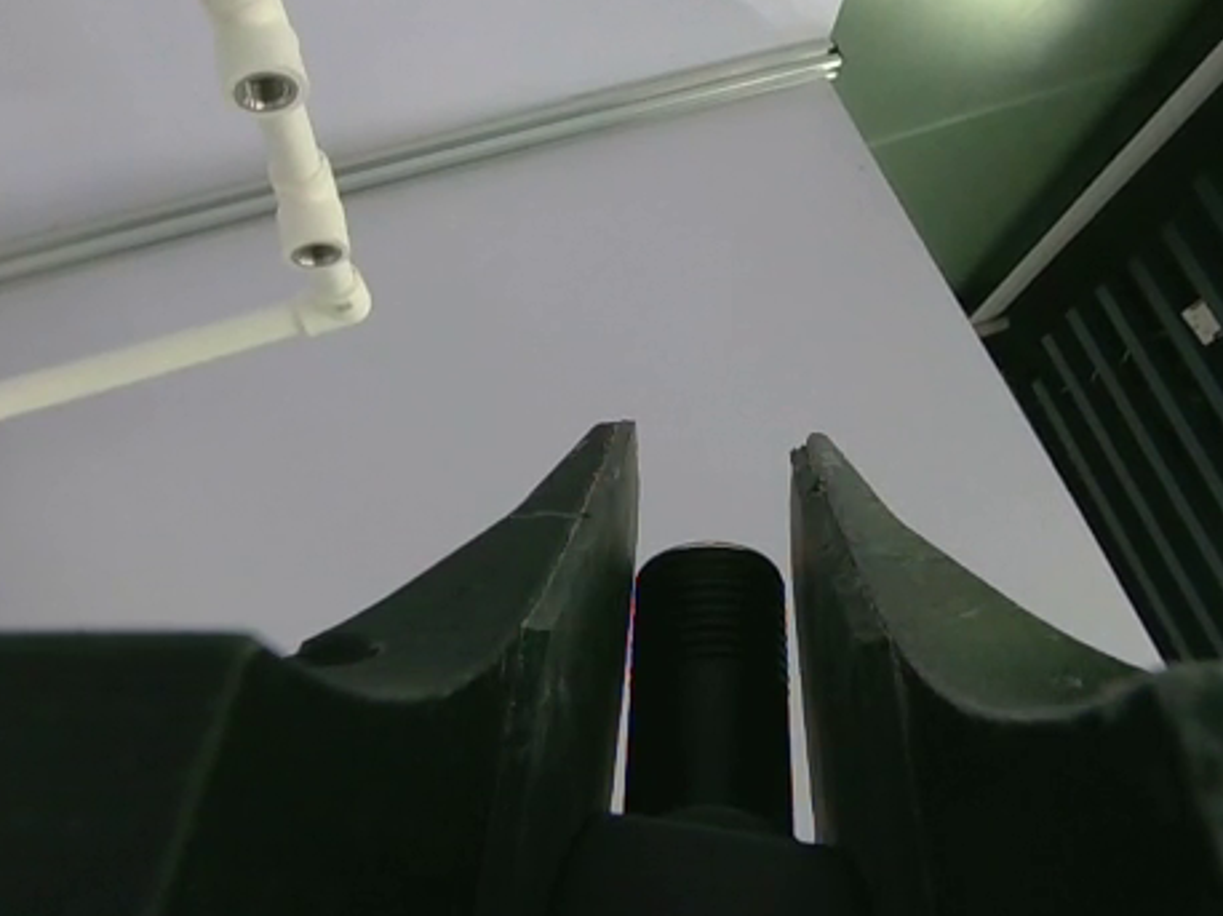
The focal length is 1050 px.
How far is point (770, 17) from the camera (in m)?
1.03
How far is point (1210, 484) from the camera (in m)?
2.22
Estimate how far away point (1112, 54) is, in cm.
178.8
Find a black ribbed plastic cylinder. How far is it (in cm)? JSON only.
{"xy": [708, 668], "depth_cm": 12.9}
